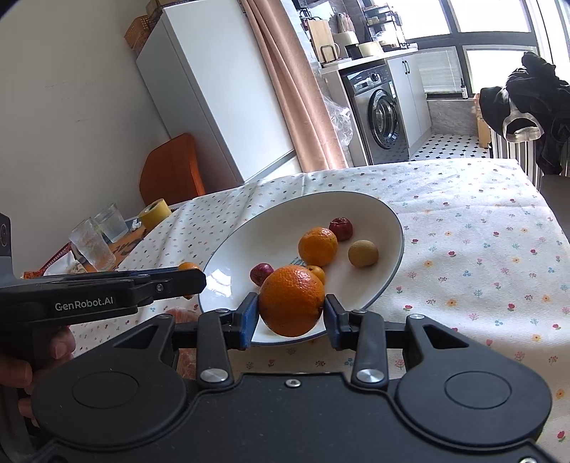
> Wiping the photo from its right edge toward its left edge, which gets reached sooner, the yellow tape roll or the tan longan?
the tan longan
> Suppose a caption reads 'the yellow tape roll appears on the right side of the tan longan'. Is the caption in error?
yes
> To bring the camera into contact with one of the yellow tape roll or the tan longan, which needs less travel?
the tan longan
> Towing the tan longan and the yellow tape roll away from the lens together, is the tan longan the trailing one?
yes
